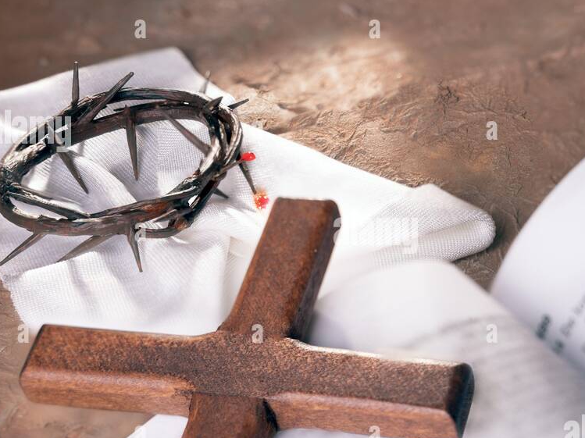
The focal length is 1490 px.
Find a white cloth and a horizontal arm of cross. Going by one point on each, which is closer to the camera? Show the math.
White cloth: pixel (166, 158), depth ≈ 34.4 cm
Horizontal arm of cross: pixel (249, 375), depth ≈ 26.9 cm
Compare the depths: 26.9 < 34.4
Answer: horizontal arm of cross
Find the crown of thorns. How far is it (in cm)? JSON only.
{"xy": [121, 118], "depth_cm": 34.3}
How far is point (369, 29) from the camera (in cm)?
39.4
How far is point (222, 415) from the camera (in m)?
0.264
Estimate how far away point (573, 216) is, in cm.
26.5
